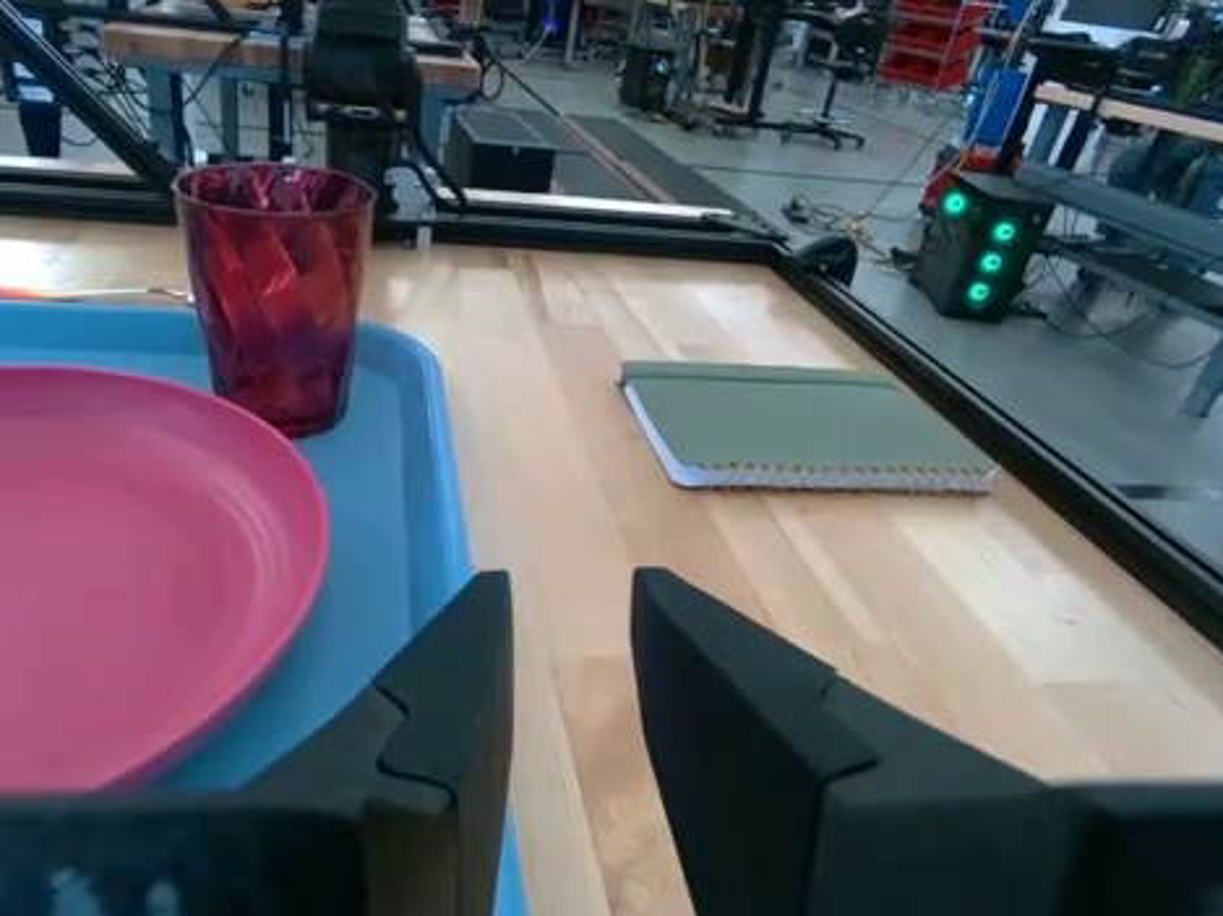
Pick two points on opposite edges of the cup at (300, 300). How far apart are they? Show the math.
Physical size ≈ 7.3 cm
Opposite edges: (194, 300), (358, 300)
Apparent size = 358 - 194 = 164 px
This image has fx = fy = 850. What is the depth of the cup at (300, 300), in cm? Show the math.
Depth = focal length × physical size / apparent size = 850 × 7.3 / 164 = 37.8 cm
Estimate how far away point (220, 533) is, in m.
0.33
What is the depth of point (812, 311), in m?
0.67
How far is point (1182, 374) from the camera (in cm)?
305.9
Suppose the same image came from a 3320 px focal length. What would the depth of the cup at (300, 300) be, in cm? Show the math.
Depth = focal length × physical size / apparent size = 3320 × 7.3 / 164 = 147.8 cm
